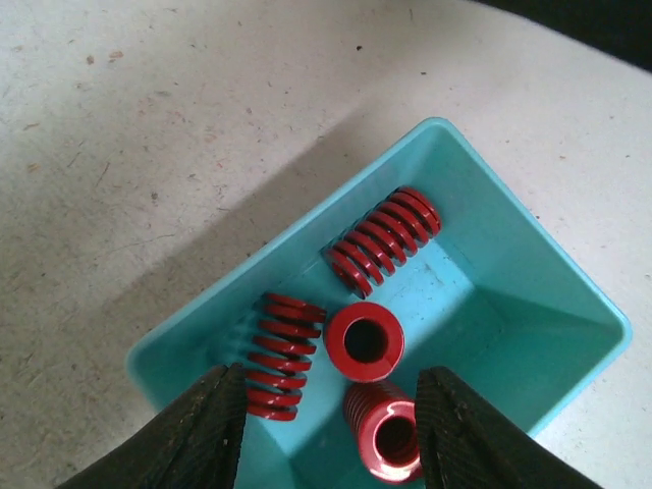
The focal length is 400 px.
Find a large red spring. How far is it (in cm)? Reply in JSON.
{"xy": [277, 379], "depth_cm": 16.7}
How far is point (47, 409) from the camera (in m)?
0.188
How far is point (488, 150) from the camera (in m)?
0.226
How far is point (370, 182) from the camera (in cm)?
15.4
